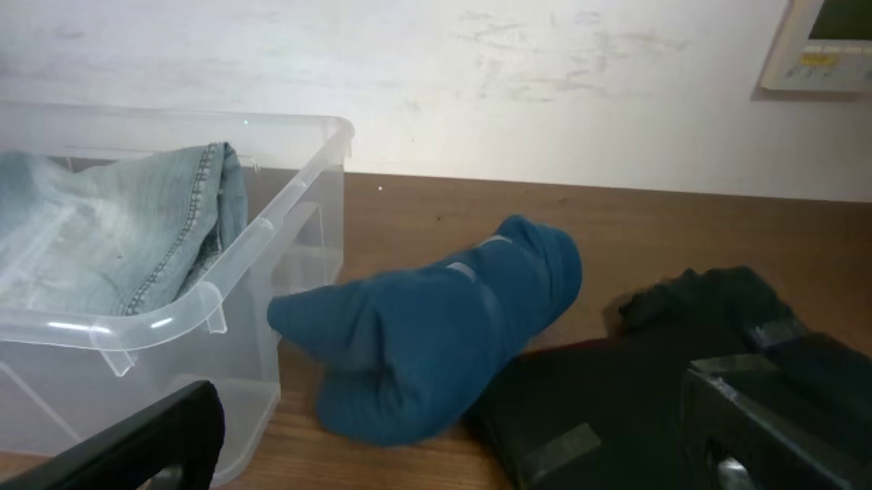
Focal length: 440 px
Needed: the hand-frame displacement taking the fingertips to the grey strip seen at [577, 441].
right: 0.070 metres, then down: 0.107 metres, then forward: 0.084 metres
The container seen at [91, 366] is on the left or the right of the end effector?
left
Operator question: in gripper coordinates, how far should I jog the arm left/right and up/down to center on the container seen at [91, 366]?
left: 0.143 metres, then down: 0.052 metres
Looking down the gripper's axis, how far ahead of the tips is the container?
0.072 metres
